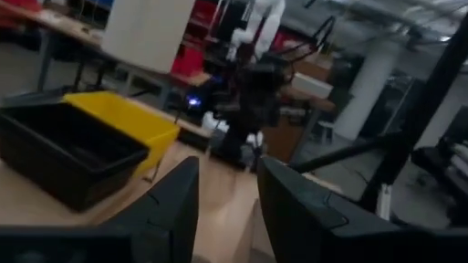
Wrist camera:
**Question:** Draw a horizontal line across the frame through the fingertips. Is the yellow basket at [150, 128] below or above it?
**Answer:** Above

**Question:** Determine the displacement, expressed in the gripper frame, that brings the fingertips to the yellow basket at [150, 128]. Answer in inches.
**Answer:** 4.2 to the left, then 5.2 down, then 14.9 forward

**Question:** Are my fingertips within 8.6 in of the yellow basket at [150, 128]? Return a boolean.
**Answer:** False

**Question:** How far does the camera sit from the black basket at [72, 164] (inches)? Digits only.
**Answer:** 11.8

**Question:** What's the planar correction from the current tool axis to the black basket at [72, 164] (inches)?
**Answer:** 5.8 to the left, then 3.5 down

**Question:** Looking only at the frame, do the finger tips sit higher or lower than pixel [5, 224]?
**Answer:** Higher

